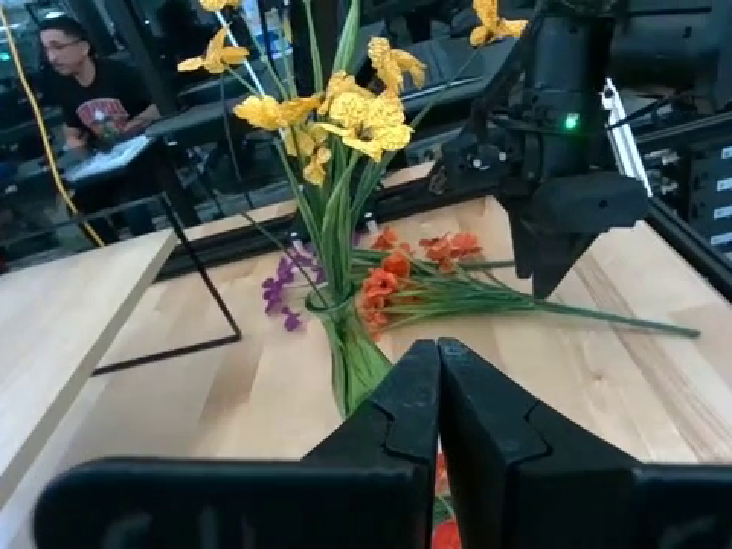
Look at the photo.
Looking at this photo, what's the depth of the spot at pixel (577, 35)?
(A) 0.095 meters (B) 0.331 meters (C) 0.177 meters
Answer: (B)
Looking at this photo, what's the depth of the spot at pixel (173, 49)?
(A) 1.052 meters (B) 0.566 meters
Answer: (A)
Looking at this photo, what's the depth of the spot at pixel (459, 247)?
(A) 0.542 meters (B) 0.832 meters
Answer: (A)
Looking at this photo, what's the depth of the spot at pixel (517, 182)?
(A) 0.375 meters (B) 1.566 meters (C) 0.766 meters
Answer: (A)
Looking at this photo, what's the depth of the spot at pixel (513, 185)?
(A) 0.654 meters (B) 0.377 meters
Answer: (B)
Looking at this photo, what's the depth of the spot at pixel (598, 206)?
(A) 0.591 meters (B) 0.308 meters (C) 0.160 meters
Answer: (B)
